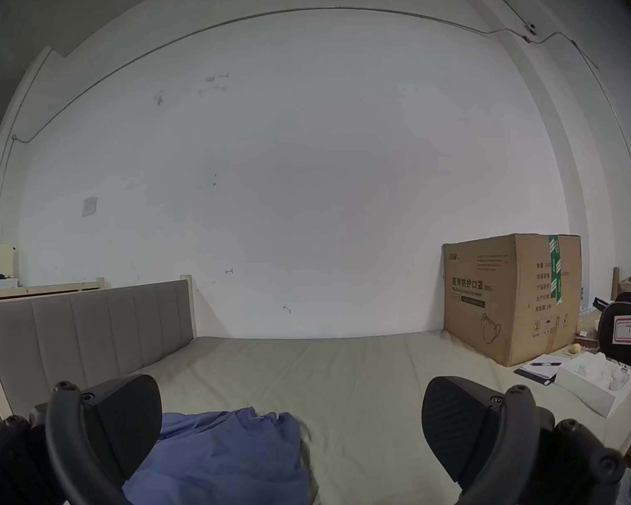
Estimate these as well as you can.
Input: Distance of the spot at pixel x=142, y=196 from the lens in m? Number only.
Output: 1.34
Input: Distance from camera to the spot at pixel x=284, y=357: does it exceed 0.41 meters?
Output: Yes
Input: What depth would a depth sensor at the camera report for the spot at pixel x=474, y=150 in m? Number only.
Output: 1.27
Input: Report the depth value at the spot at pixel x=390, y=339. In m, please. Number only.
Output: 1.13
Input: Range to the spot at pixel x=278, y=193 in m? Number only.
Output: 1.31
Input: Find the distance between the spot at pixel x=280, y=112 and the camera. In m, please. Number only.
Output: 1.33
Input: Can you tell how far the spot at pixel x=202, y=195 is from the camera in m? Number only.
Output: 1.32
